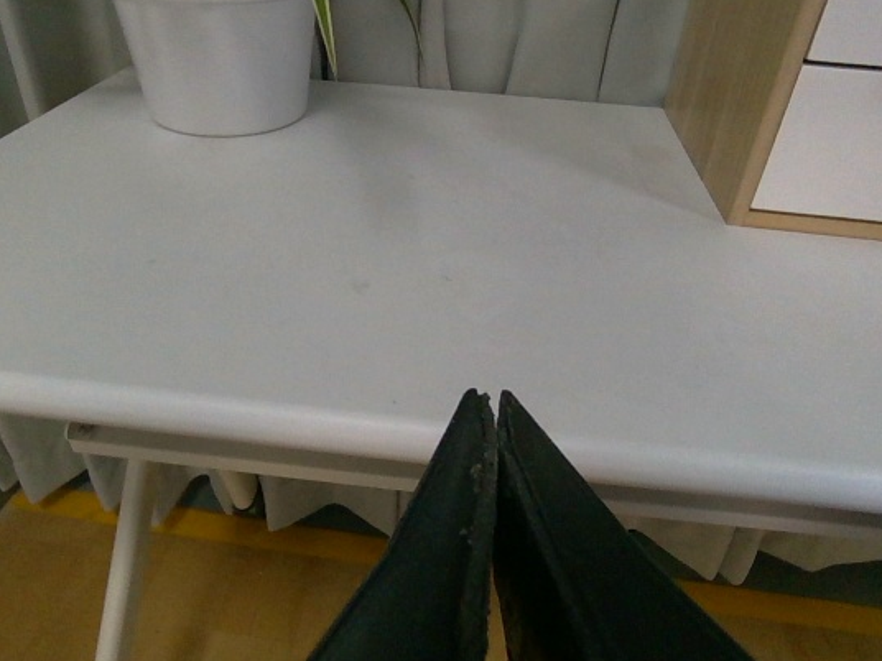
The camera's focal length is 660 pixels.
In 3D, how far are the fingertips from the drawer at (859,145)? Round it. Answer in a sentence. The drawer at (859,145) lies roughly 44 centimeters from the fingertips.
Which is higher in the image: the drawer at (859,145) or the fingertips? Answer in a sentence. The drawer at (859,145) is higher in the image.
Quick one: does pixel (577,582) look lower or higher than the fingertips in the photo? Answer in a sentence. In the photo, pixel (577,582) appears lower than the fingertips.
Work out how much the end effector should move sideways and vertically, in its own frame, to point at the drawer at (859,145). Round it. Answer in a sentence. Aligning the claw with the drawer at (859,145) in the tool frame takes 28 centimeters to the right and 6 centimeters down.
